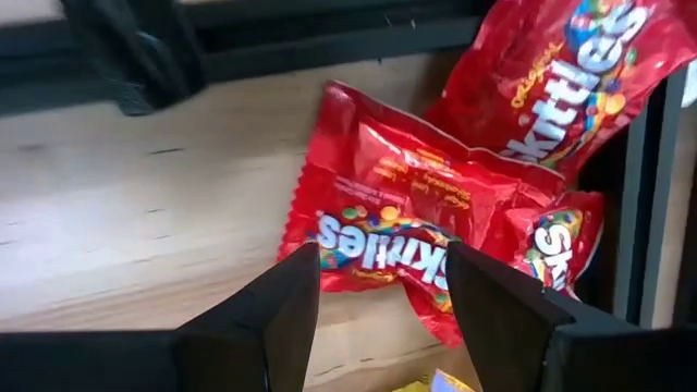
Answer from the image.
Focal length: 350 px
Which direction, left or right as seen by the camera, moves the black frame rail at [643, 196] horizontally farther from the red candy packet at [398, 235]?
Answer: Right.
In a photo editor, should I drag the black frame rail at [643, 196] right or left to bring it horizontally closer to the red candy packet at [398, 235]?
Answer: Left.
